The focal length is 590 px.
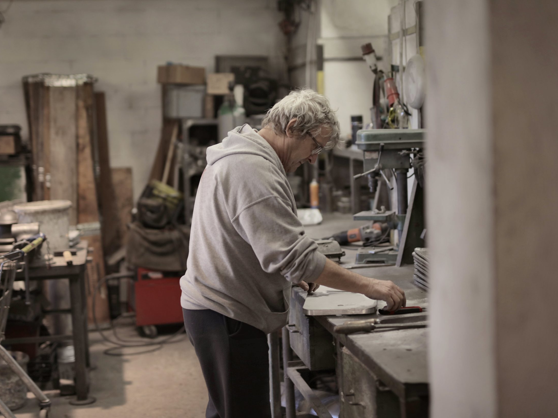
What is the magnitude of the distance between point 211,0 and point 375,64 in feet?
8.45

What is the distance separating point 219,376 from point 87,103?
3642 millimetres

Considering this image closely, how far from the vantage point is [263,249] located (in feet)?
5.20

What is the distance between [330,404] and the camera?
267 cm

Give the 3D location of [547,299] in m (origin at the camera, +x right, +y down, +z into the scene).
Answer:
(0.47, 0.16, 1.06)

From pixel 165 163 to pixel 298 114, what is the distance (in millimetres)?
3713

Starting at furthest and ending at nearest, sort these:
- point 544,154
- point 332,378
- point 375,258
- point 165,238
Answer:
point 165,238 → point 332,378 → point 375,258 → point 544,154

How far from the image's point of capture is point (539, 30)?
3.36ft

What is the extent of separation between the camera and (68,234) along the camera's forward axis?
3602 mm

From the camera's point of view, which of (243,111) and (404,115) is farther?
(243,111)

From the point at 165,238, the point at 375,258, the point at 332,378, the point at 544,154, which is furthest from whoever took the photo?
the point at 165,238

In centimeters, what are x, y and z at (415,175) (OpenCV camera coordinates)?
(55, -13, 239)

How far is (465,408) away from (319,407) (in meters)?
1.14

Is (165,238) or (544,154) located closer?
(544,154)

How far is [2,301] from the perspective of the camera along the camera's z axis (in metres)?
2.66

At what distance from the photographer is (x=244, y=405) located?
177 centimetres

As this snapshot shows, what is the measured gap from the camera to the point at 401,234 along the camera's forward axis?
252 centimetres

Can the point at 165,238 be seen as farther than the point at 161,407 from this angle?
Yes

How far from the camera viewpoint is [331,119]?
1832 millimetres

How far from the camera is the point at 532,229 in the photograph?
1.03m

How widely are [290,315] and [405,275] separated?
0.47 metres

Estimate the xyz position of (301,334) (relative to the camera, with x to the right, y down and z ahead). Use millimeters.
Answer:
(79, 445, 2099)

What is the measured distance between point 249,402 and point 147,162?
3.86 meters
